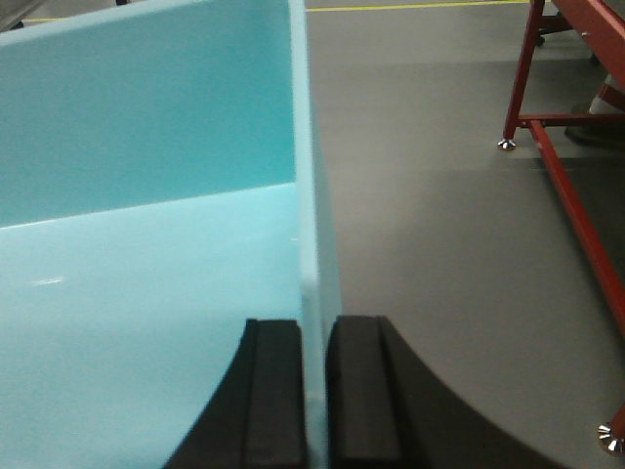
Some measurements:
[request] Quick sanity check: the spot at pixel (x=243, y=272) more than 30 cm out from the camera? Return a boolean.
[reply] False
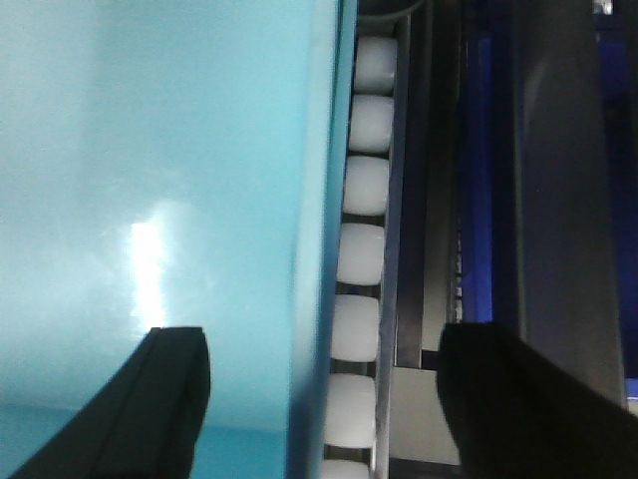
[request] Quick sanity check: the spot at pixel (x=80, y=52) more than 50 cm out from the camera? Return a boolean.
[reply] False
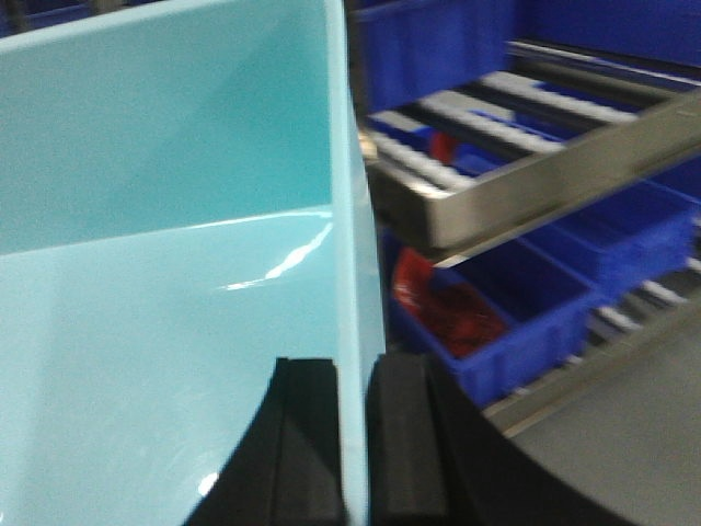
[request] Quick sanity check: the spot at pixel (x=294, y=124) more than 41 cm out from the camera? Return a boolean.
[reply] False
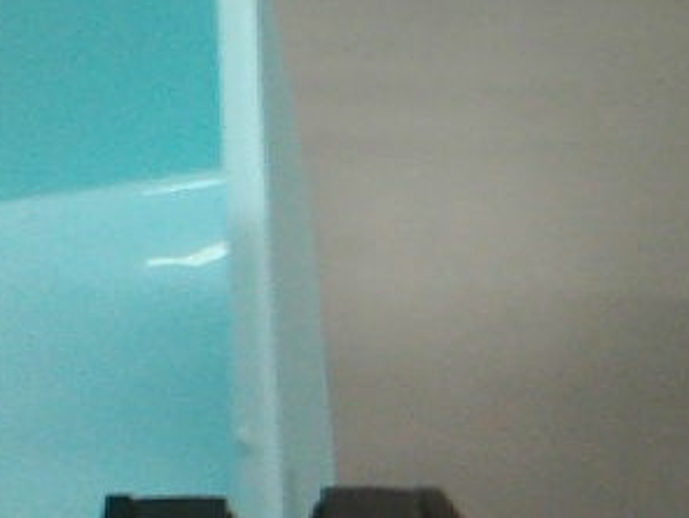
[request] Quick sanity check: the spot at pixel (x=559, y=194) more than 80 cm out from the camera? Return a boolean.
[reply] True
